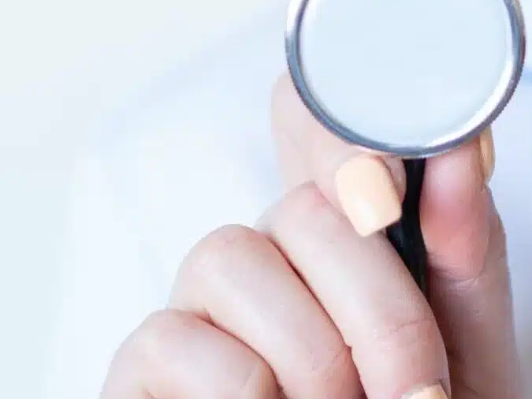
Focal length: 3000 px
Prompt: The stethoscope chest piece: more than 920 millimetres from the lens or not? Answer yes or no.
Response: no

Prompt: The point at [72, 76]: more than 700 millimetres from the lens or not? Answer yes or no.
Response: yes

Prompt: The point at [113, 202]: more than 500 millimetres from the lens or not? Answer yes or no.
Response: yes

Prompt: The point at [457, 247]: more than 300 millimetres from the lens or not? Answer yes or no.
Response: yes

